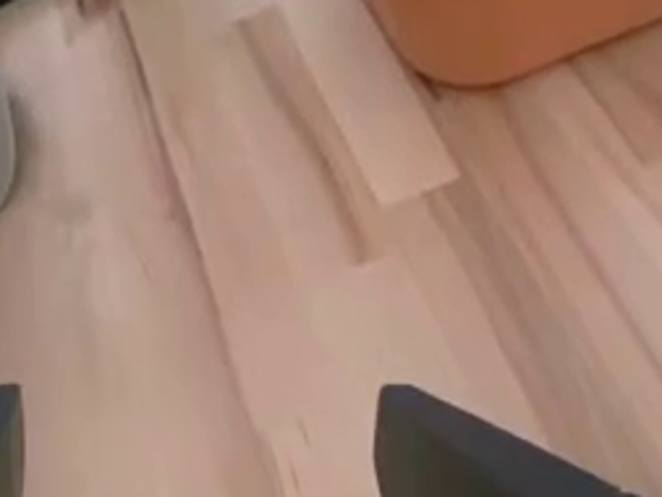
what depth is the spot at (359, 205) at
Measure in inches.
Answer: About 17.6 inches.
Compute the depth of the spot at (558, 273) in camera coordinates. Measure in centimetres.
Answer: About 40.8 centimetres.
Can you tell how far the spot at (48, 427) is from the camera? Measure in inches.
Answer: About 16.1 inches.
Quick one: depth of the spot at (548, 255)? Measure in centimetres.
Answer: About 41.4 centimetres.
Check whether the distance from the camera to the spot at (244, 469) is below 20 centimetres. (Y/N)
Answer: N.
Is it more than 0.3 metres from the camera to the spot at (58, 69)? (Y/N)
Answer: Y.
